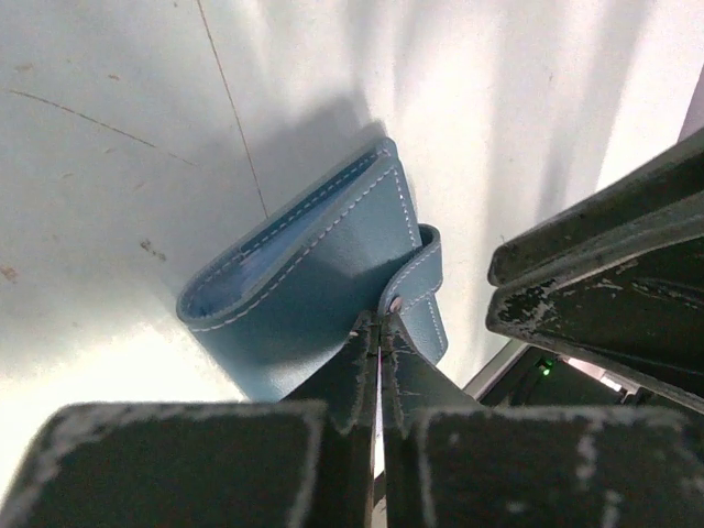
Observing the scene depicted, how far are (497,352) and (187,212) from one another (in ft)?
0.794

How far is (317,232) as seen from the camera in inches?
4.87

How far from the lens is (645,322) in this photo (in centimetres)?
10.6

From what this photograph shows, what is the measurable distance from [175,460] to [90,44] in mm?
82

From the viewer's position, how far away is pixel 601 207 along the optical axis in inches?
4.79

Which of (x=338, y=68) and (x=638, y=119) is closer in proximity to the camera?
(x=338, y=68)

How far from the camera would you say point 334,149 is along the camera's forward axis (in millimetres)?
135

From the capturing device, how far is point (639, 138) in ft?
1.092

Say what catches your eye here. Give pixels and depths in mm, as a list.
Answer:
- card holder [301, 263]: 123 mm

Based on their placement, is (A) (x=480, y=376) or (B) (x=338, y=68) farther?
(A) (x=480, y=376)

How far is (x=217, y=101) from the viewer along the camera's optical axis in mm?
106

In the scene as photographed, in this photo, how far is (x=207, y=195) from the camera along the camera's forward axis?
11.4cm

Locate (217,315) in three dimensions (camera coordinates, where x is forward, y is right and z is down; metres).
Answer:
(0.114, -0.031, 0.012)

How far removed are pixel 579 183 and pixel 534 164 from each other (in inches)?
2.94

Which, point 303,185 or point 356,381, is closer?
point 356,381

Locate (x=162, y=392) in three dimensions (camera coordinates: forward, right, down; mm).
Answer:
(128, -50, 34)

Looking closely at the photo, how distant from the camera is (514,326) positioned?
0.384ft

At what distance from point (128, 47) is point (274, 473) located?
87 millimetres
